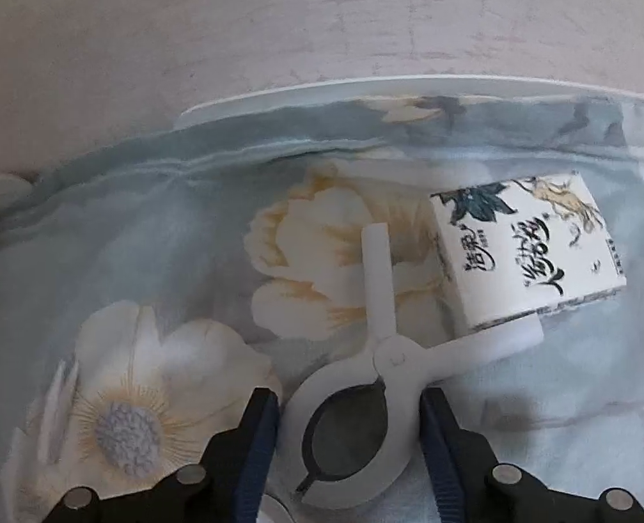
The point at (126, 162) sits 19 cm from the camera.
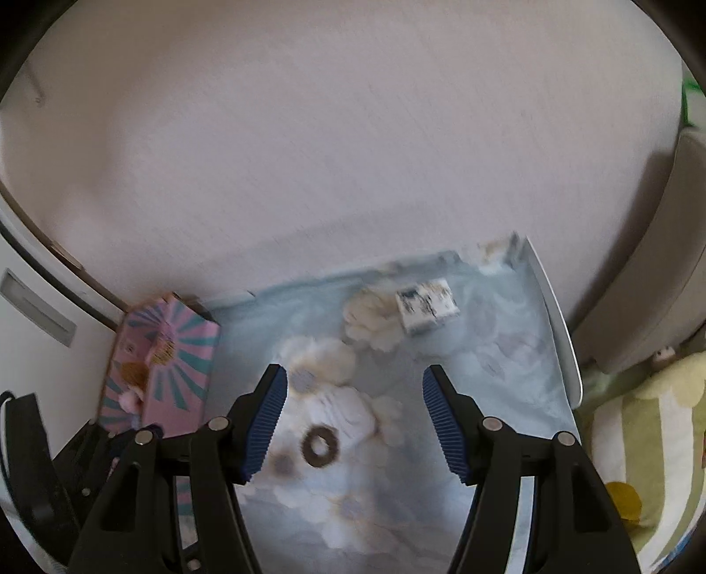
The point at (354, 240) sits 26 cm from the camera.
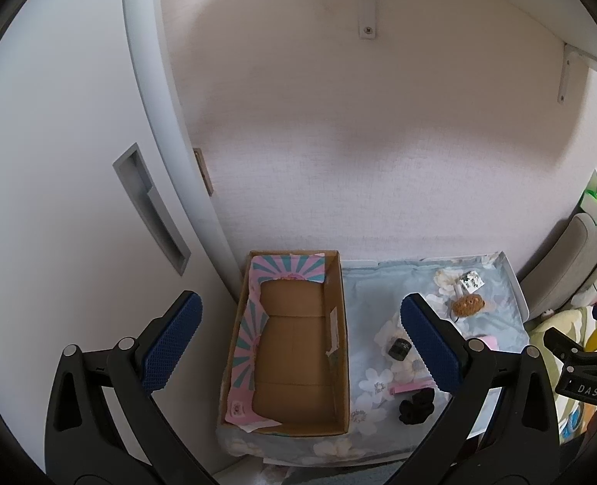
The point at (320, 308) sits 44 cm from the camera.
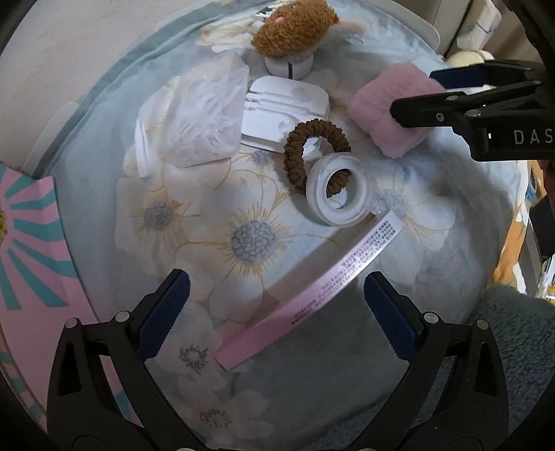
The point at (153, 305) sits 8 cm from the camera.
